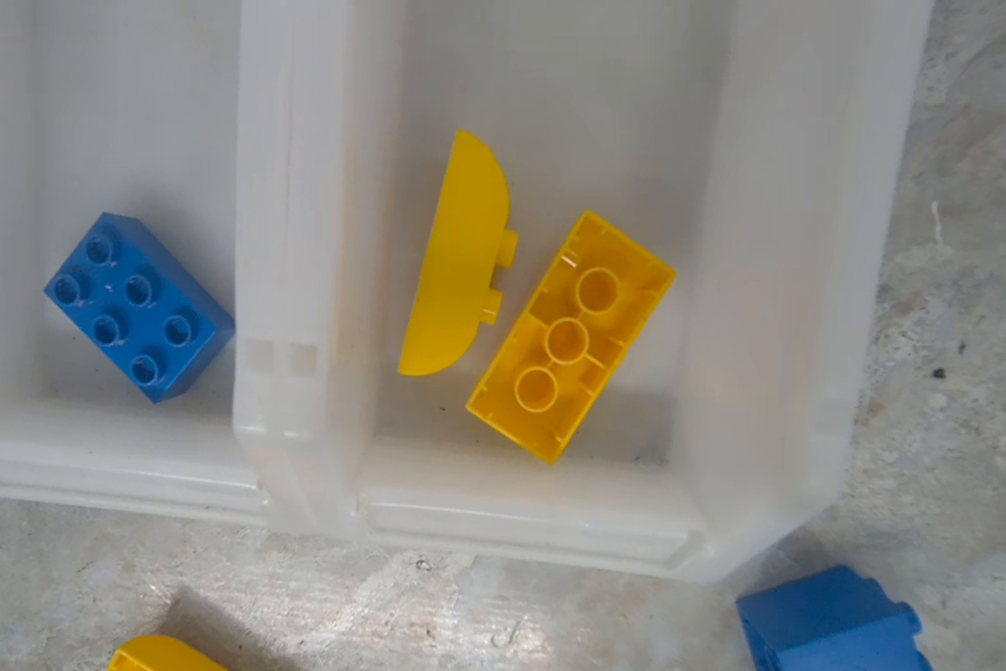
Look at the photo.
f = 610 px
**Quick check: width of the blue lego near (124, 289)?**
My estimate is 0.035 m.

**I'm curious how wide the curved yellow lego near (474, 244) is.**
The curved yellow lego near (474, 244): about 0.020 m.

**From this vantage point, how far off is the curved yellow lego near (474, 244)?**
Estimated at 0.168 m.

